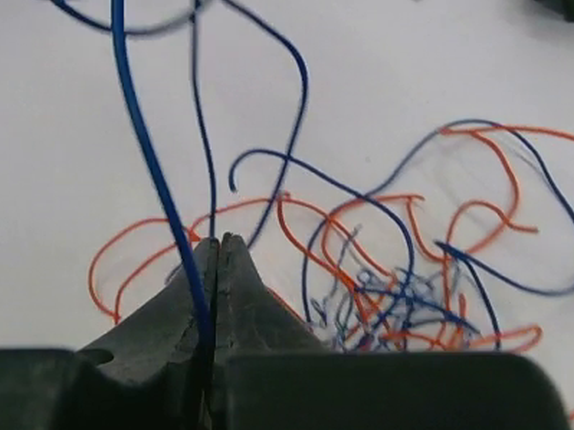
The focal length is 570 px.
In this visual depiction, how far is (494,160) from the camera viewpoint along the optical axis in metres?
0.289

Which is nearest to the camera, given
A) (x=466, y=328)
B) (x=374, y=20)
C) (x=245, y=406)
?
(x=245, y=406)

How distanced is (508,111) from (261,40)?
0.155 meters

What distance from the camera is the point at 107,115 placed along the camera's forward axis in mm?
337

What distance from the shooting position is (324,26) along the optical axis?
36.1 cm

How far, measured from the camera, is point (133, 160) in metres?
0.313

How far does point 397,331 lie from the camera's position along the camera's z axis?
0.801 feet

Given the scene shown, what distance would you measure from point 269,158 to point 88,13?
0.671 ft

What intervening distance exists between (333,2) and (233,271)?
0.304 metres

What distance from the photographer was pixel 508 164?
28.7 centimetres

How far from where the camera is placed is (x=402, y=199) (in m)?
0.282

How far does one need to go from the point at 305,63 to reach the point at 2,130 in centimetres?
19.3

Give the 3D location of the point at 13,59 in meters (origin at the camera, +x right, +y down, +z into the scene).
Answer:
(-0.193, -0.109, 0.379)

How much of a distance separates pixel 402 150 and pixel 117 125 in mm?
165

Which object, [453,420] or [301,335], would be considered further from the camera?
[301,335]

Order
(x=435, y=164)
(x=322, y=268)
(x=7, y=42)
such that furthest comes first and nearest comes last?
(x=7, y=42), (x=435, y=164), (x=322, y=268)

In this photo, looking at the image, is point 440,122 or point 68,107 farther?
point 68,107

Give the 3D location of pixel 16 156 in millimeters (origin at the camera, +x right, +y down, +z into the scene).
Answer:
(-162, -35, 326)

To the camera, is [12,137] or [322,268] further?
[12,137]

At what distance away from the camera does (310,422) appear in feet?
0.106

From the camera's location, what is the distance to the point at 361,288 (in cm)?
25.7

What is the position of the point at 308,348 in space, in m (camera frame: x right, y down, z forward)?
(0.003, 0.018, 0.079)

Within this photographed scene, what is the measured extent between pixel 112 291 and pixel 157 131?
0.102m
